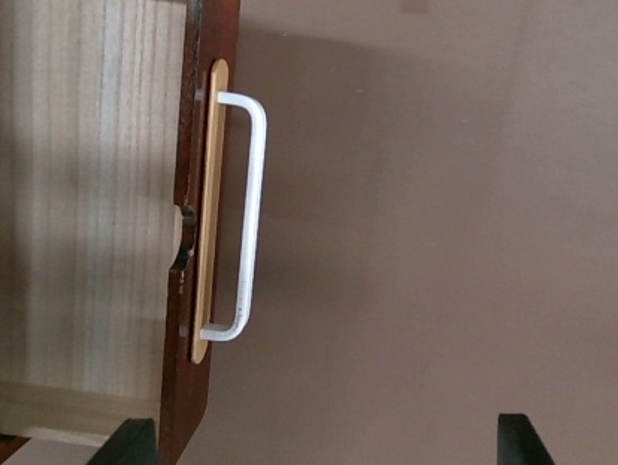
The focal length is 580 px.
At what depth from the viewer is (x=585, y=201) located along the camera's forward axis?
19.26 inches

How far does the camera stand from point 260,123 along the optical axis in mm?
360

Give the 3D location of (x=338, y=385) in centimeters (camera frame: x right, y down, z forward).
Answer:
(2.9, 14.8, 57.0)

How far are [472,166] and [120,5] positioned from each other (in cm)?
30.5

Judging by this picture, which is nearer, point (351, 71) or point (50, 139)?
point (50, 139)

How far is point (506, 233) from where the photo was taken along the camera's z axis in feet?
1.667

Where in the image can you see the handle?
(248,219)

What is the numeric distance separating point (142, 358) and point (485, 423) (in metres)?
0.330

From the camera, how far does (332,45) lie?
1.633ft

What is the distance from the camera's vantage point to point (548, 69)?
470mm

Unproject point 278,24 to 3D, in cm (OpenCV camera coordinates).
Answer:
(-2.6, -18.1, 50.2)

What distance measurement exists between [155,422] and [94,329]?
0.080 m

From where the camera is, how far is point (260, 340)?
0.574 meters

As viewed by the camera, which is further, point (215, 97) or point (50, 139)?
point (50, 139)

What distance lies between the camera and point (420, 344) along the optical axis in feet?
1.791

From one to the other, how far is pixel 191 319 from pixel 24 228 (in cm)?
13.0

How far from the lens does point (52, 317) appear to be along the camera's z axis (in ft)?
1.415

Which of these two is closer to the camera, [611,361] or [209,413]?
[611,361]
